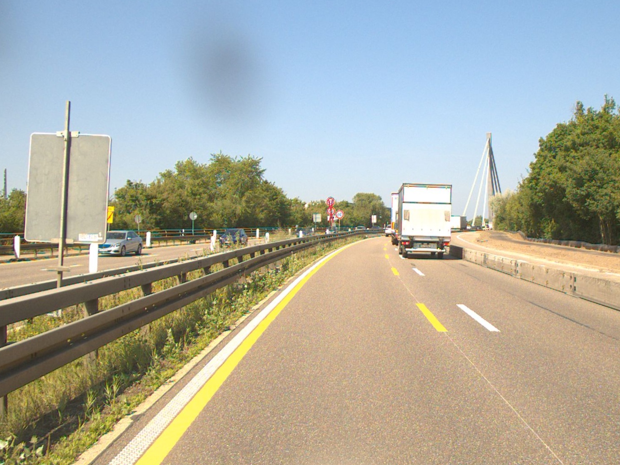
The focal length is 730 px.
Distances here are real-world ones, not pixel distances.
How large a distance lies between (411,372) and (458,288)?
1047cm

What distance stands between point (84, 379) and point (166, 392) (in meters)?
0.74

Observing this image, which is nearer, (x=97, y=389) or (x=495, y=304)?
(x=97, y=389)

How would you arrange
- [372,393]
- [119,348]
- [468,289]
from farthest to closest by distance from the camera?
[468,289], [119,348], [372,393]

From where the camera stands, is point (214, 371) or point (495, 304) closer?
point (214, 371)

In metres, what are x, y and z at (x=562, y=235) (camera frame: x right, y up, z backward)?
(19.54, -0.26, -55.54)

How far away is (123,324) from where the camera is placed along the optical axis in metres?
7.41

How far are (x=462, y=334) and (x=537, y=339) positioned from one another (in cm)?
106

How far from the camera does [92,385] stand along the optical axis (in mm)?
6866

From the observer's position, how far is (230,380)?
7.17 metres

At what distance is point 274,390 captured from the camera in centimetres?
682

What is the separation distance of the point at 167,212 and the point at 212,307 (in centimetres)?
6797

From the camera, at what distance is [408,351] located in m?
8.85

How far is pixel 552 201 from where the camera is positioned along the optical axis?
57069mm

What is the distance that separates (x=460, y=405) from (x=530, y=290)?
39.0 feet

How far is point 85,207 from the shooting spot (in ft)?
37.8

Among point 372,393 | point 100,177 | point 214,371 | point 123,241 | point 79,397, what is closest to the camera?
point 79,397

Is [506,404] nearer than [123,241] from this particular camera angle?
Yes

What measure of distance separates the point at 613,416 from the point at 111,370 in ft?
15.0

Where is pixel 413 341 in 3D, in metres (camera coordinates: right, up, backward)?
(1.36, -1.37, -9.59)

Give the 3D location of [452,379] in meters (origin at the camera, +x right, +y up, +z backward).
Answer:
(1.43, -1.40, -7.28)

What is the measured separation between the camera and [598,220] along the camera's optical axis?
51456mm

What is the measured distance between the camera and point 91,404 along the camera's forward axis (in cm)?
575
